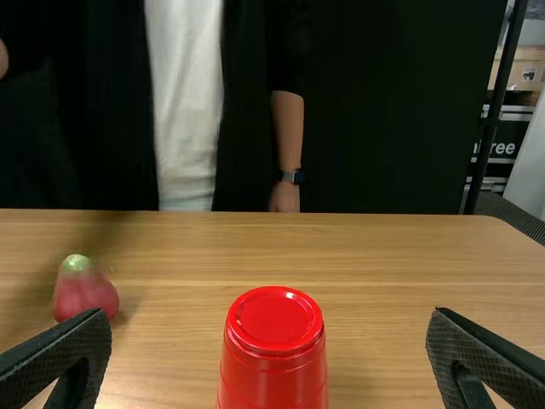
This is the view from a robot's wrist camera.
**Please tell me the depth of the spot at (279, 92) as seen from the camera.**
64.9 centimeters.

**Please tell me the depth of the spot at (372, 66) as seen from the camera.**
75.2 centimeters.

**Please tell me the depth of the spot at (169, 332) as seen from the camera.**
34.9 centimeters.

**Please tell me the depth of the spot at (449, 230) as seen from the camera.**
58.0 centimeters.

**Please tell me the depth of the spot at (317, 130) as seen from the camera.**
79.3 centimeters.

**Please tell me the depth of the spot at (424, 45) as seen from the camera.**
74.2 centimeters.

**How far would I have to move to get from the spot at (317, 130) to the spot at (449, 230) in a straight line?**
36.9 centimeters.

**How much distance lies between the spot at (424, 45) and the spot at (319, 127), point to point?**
29.5 centimeters.

